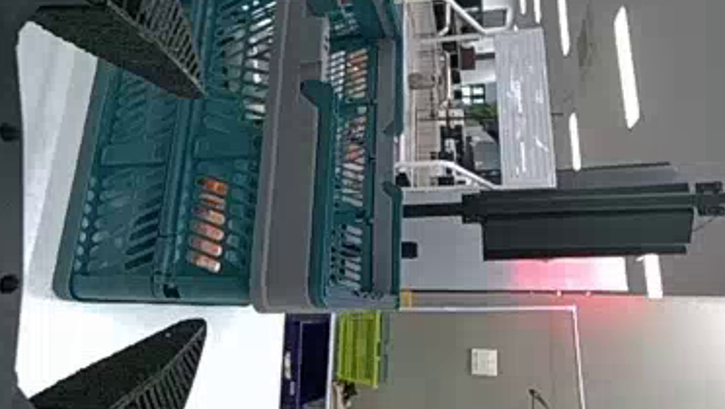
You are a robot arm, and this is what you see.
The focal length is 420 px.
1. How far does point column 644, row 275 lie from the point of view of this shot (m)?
3.42
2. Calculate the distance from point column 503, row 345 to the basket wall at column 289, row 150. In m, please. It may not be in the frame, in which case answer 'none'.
2.06
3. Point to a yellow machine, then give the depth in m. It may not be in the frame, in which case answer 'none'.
none
